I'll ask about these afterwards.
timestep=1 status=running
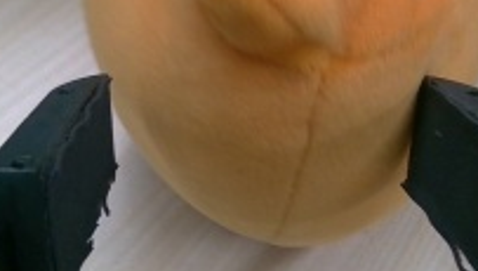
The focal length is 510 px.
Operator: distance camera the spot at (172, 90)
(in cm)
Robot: 11.4 cm
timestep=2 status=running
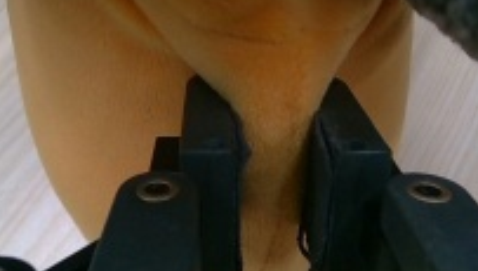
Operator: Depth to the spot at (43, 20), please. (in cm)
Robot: 10.9 cm
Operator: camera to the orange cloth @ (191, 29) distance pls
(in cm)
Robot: 8.5 cm
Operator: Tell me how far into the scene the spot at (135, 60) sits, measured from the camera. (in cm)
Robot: 10.4 cm
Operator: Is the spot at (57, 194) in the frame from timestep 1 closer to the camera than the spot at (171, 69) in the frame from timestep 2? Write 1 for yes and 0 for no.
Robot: 1
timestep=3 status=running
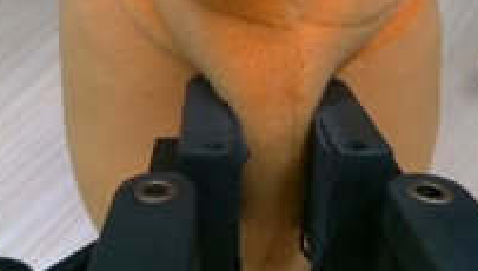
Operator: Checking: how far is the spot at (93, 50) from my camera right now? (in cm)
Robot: 10.6 cm
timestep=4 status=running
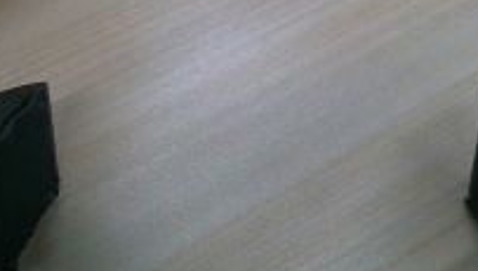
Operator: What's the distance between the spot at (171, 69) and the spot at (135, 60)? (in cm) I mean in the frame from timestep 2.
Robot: 0.8 cm
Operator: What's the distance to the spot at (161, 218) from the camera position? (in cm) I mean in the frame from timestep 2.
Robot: 6.9 cm
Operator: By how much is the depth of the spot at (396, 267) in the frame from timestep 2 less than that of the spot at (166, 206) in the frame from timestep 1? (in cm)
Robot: 11.2 cm
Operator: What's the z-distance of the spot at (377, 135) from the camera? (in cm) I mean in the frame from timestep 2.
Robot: 8.3 cm
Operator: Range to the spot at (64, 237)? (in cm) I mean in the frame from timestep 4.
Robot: 10.2 cm
